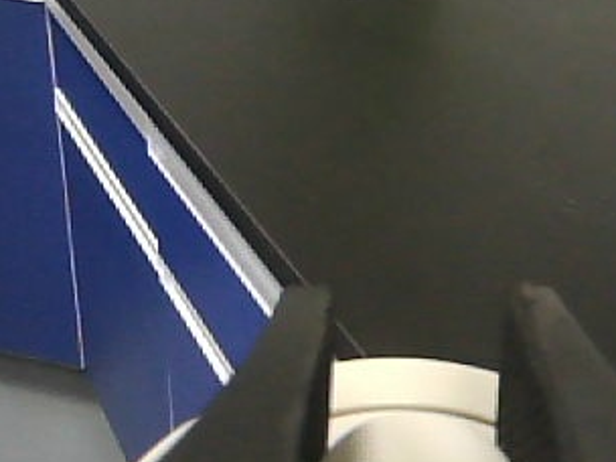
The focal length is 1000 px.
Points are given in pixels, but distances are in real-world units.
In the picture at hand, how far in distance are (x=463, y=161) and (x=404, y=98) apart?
10.7 centimetres

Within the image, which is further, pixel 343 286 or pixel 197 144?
pixel 197 144

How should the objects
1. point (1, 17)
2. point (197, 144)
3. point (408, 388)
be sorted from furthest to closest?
point (1, 17), point (197, 144), point (408, 388)

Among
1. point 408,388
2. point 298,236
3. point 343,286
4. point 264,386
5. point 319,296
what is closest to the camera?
point 264,386

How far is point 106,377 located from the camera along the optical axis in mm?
1422

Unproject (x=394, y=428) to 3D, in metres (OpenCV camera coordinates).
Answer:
(0.009, 0.021, 0.111)

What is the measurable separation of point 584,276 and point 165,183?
0.43 meters

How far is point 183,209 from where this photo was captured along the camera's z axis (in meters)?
0.88

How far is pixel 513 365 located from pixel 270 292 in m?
0.55

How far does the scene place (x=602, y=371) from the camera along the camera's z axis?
0.10 meters

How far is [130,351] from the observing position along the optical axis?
48.25 inches

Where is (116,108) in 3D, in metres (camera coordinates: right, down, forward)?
(-0.190, -0.124, 1.018)

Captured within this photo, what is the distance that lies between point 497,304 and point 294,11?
0.46m

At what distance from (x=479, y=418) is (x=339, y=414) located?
2.0 cm

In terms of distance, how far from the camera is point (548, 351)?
3.96 inches

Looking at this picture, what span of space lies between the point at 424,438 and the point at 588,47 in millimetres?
833

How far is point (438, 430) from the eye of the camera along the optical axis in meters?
0.11

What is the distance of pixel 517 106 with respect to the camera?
2.569 ft

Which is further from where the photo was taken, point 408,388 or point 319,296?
point 408,388

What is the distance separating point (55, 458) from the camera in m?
1.50

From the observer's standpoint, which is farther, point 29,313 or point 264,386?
point 29,313

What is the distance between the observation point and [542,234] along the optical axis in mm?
633

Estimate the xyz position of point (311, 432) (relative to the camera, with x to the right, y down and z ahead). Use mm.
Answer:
(1, 20, 102)
